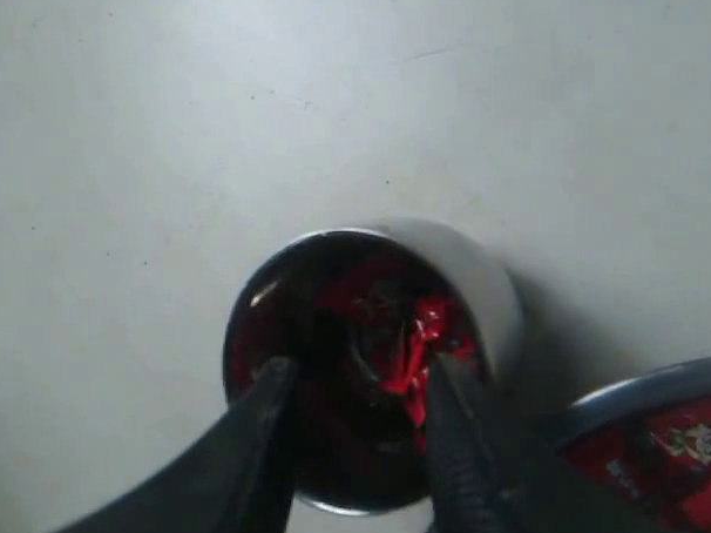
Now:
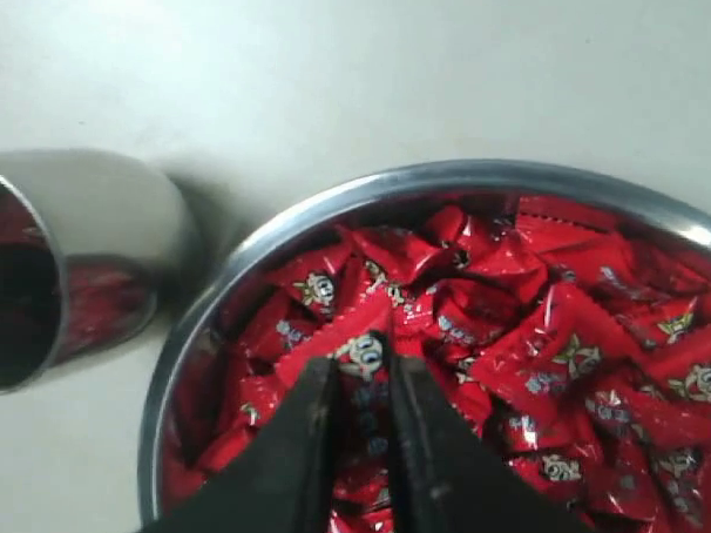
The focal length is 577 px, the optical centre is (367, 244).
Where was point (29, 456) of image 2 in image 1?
hidden
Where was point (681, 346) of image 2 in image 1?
out of view
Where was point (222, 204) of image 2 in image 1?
[535, 308]
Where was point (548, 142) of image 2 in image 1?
out of view
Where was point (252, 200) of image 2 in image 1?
[577, 312]
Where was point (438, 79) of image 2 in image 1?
out of view
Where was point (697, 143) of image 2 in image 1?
out of view
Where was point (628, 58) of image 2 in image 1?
out of view
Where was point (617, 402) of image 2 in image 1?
out of view
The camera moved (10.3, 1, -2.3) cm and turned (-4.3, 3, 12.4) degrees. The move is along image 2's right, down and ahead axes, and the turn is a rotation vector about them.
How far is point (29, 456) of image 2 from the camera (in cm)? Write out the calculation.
Same point in image 1: hidden, so can't triangulate
Depth by eye: about 27.1 cm
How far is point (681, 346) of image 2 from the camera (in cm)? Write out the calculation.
Same point in image 1: out of view, so can't triangulate
Depth by eye: about 16.2 cm
